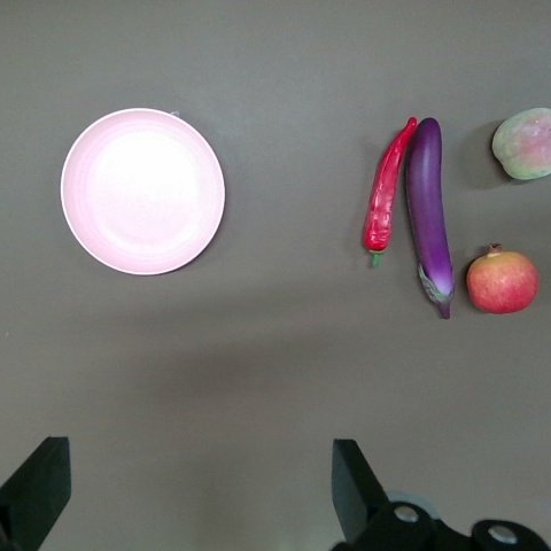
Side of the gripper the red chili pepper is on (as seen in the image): right
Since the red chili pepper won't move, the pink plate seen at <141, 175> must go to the right in the image to meet it.
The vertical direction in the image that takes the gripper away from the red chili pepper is down.
